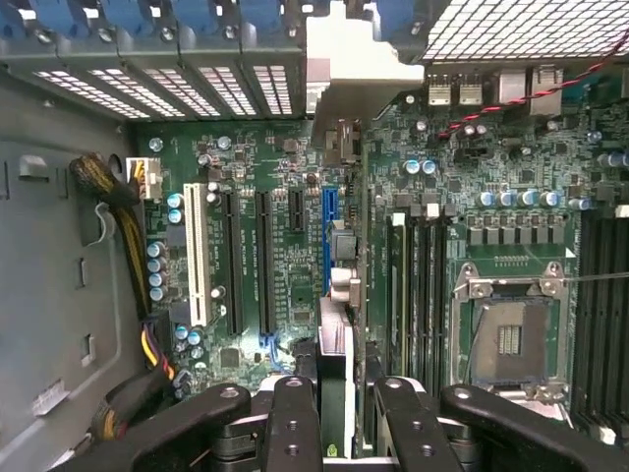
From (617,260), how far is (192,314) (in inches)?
10.57

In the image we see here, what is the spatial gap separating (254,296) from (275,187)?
7.0cm

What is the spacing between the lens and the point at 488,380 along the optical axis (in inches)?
9.93

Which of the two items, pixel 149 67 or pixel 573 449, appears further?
pixel 149 67

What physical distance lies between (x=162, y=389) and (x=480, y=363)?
19.7cm

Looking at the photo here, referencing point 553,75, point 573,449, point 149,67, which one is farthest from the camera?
point 553,75

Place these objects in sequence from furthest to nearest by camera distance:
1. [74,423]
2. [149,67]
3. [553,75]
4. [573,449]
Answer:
[553,75], [74,423], [149,67], [573,449]

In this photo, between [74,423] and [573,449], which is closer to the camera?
[573,449]

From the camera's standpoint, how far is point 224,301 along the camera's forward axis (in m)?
0.246

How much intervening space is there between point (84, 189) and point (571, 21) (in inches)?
8.94

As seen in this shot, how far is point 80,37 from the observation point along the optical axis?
12.4 cm

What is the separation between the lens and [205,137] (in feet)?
0.773

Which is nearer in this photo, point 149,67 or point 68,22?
point 68,22

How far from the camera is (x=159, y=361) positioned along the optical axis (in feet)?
0.668

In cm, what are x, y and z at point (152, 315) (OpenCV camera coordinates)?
(-9.9, 4.6, 23.6)

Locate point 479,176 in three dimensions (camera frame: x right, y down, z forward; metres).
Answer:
(0.104, -0.040, 0.241)

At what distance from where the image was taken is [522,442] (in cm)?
8.7

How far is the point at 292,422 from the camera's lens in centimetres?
8.8

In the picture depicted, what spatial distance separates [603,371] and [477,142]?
0.571 ft

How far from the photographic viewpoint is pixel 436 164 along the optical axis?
240 millimetres

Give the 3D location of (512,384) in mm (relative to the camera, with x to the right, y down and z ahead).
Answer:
(131, 95, 253)

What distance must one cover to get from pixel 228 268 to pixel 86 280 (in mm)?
79

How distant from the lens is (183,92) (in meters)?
0.175
